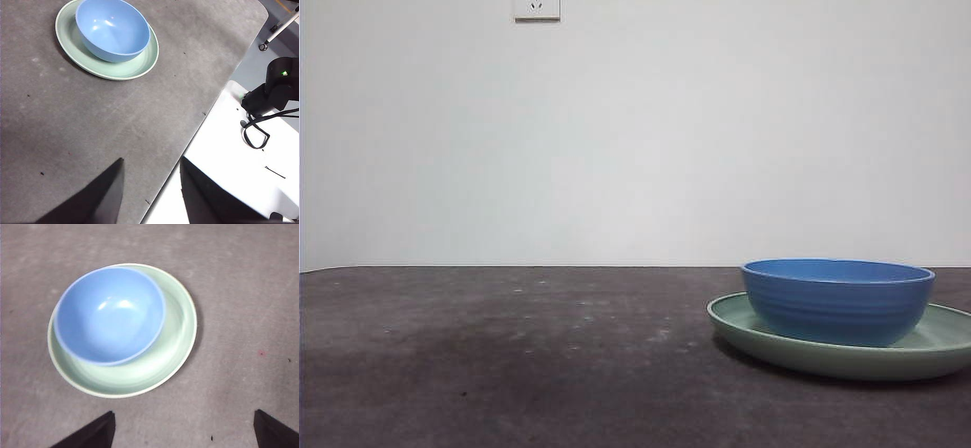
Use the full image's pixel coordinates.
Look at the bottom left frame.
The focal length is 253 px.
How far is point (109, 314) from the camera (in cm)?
37.3
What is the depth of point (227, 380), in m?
0.34
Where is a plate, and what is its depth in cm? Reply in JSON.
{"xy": [173, 344], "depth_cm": 35.2}
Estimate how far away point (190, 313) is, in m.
0.35
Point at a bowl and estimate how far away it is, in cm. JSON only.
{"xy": [109, 313], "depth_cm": 37.3}
